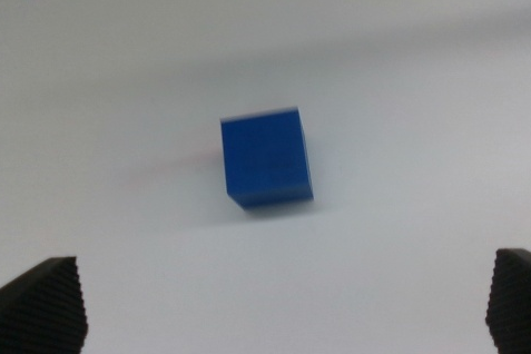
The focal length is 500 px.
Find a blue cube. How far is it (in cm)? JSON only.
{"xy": [266, 159], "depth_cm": 30.7}
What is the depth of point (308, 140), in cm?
36.0
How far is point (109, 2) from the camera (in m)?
0.429
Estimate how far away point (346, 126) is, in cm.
35.9
